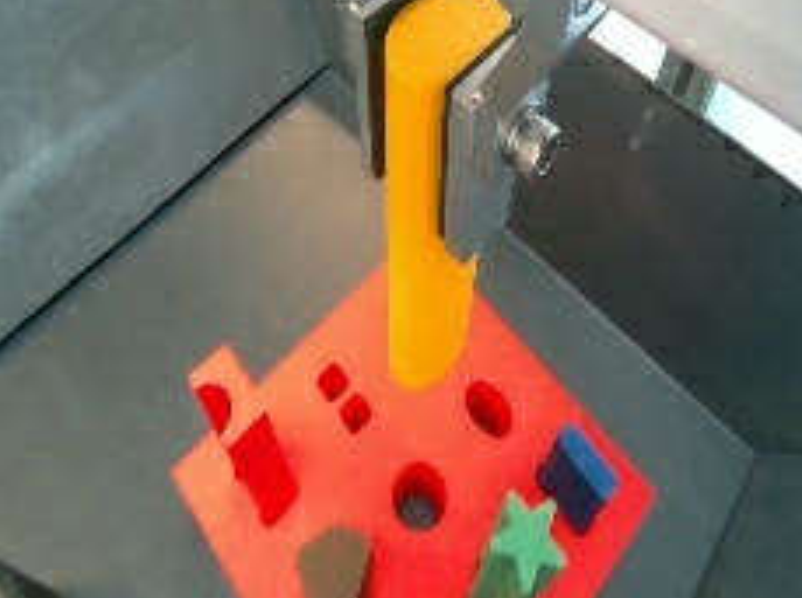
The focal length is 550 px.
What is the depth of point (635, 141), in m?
0.41
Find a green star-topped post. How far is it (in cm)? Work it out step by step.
Location: (520, 557)
Opposite edges: (483, 555), (552, 581)
Size in pixels = sqrt((552 - 483)^2 + (581 - 555)^2) = 74 px
True size: about 3.5 cm
Depth = focal length * true size / size in pixels = 550 * 3.5 / 74 = 26.0 cm
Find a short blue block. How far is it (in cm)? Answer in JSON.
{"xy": [572, 473], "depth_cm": 32.5}
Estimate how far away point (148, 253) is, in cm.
49.7
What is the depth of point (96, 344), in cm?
45.7
